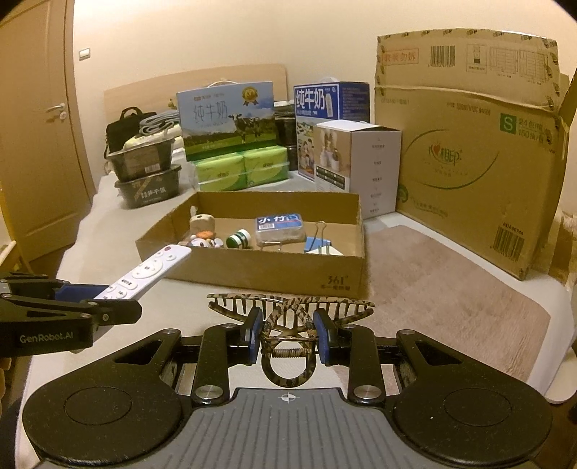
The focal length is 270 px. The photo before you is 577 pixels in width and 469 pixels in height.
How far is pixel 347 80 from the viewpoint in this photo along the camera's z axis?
4.155 ft

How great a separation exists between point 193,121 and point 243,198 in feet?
1.003

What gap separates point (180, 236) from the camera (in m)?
0.478

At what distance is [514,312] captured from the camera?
0.871ft

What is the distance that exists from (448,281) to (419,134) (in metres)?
0.273

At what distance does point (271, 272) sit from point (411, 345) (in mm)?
263

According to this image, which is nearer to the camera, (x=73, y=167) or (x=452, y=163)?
(x=452, y=163)

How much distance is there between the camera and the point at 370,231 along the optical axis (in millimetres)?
480

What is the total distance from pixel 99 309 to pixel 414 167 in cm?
52.9

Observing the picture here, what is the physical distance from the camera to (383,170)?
484 millimetres

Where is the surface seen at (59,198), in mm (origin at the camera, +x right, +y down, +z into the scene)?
(-1583, -357, 1342)

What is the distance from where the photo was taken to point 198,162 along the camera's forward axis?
2.100 feet

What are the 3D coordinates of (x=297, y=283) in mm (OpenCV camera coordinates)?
(12, 42, 335)

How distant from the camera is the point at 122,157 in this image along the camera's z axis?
0.587 meters

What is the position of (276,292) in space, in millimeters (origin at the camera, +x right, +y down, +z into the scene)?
(-16, 56, 352)

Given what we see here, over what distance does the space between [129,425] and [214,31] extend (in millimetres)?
2080

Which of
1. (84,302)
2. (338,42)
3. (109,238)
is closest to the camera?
(84,302)

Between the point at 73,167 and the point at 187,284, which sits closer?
the point at 187,284

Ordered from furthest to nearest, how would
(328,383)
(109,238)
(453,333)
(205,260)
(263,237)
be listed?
1. (109,238)
2. (263,237)
3. (205,260)
4. (453,333)
5. (328,383)

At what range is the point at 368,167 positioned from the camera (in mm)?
465

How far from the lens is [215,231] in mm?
507

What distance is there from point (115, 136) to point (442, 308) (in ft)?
5.749

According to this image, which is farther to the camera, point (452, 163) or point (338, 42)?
point (338, 42)
